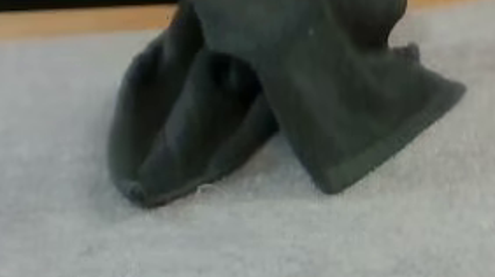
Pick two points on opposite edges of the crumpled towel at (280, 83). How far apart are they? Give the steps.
True size ≈ 20.0 cm
Opposite edges: (118, 95), (433, 72)
Apparent size = sqrt((433 - 118)^2 + (95 - 72)^2) = 316 px
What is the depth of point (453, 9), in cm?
74.8
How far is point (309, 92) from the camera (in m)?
0.62
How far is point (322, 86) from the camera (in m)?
0.63
